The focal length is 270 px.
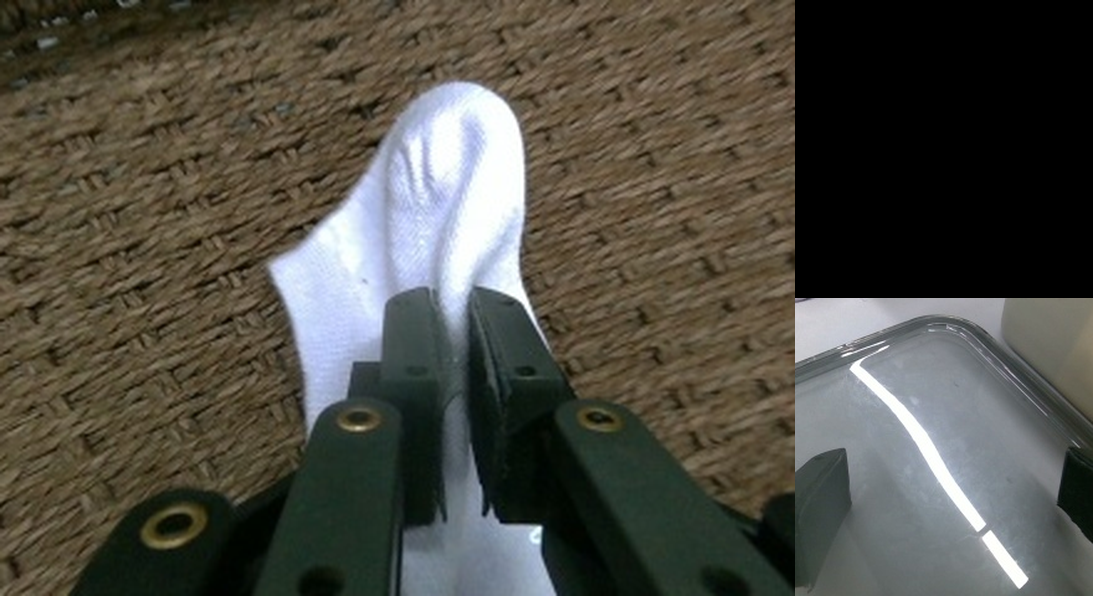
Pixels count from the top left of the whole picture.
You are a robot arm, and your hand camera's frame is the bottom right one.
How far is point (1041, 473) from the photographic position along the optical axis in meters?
0.115

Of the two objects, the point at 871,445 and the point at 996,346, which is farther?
the point at 996,346

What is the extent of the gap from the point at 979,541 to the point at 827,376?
0.106 metres

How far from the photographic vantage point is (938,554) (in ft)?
0.316

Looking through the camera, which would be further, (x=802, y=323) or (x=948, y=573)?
(x=802, y=323)

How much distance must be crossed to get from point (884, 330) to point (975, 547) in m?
0.124

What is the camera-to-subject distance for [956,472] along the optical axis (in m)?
0.112

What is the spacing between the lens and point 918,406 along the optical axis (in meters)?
0.127

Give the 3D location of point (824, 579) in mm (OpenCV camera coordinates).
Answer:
(-41, 45, 89)

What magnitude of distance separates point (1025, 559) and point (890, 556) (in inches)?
1.90

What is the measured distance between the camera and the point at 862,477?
0.356ft

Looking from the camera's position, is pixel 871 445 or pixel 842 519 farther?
pixel 871 445

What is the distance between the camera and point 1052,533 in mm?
103

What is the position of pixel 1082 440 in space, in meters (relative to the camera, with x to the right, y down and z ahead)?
(0.061, -0.003, 0.121)

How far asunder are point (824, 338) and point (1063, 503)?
0.145 meters

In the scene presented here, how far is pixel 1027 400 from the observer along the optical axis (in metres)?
0.132

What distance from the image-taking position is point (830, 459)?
7.9 centimetres
